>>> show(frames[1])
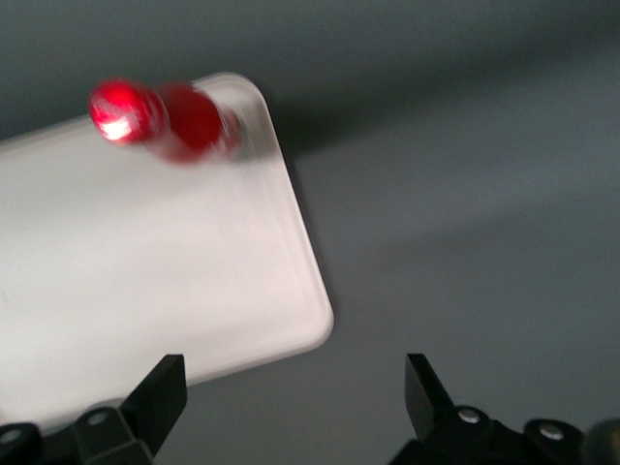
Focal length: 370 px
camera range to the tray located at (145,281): 364 mm
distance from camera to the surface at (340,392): 395 mm
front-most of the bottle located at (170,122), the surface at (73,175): the bottle located at (170,122)
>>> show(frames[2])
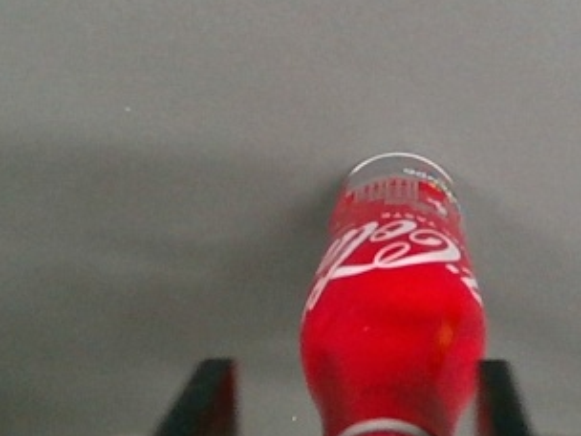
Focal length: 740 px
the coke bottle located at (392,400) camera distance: 158 mm
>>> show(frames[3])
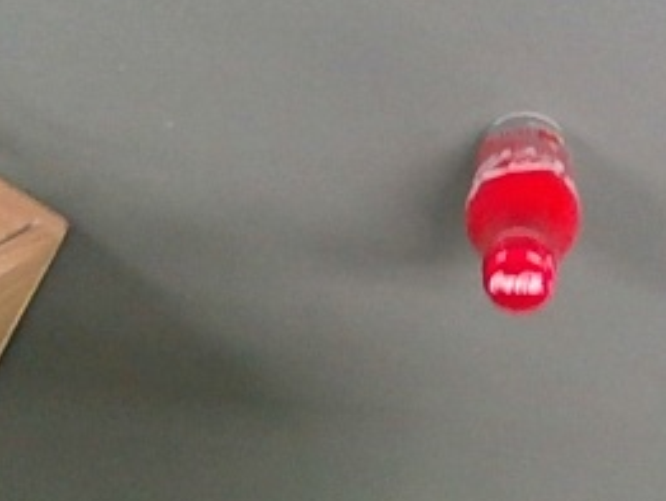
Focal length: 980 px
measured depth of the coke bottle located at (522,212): 400 mm
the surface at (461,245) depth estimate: 554 mm
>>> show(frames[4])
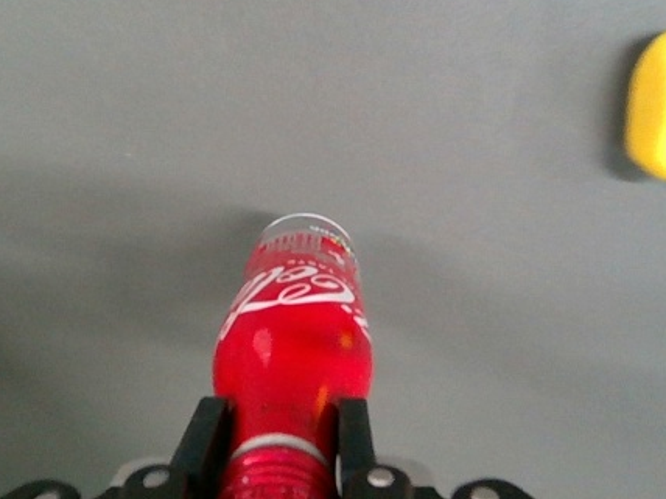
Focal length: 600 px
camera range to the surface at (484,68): 336 mm
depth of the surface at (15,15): 321 mm
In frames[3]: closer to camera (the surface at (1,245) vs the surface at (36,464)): the surface at (1,245)
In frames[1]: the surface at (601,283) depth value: 380 mm
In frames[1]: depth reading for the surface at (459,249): 369 mm
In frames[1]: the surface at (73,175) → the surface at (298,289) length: 236 mm
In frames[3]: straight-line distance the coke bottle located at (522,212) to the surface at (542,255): 40 mm
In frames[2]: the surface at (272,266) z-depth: 320 mm
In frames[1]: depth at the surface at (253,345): 378 mm
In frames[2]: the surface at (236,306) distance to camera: 328 mm
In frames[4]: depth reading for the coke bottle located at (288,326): 170 mm
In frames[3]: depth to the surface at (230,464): 628 mm
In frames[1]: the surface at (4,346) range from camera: 371 mm
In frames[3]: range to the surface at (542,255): 364 mm
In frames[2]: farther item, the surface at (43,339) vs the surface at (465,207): the surface at (43,339)
